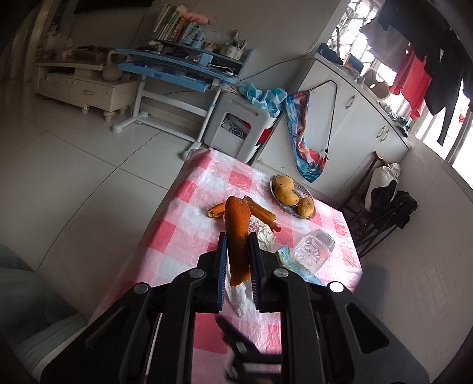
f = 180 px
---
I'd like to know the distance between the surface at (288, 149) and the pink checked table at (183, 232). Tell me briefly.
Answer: Around 1.125m.
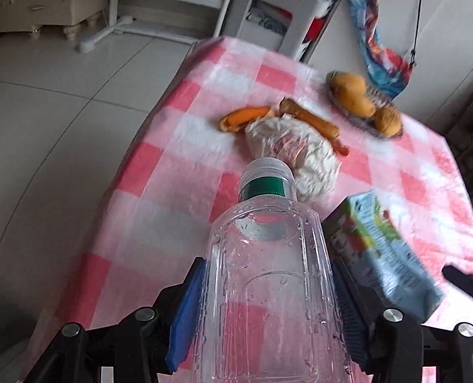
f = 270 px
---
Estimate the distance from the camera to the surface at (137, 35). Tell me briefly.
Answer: Close to 1.140m.
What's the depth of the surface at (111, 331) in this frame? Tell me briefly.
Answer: 0.073m.
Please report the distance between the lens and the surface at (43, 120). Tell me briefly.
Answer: 0.726m, roughly.
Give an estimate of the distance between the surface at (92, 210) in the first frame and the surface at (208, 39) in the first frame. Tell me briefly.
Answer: Around 1.319m.
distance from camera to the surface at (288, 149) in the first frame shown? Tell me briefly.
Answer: Looks like 1.228m.
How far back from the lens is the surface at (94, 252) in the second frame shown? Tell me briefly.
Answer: I'd say 0.167m.
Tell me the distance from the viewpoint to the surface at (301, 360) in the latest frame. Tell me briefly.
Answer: I'd estimate 0.073m.
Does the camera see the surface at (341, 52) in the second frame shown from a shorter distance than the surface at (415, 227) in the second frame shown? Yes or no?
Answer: No
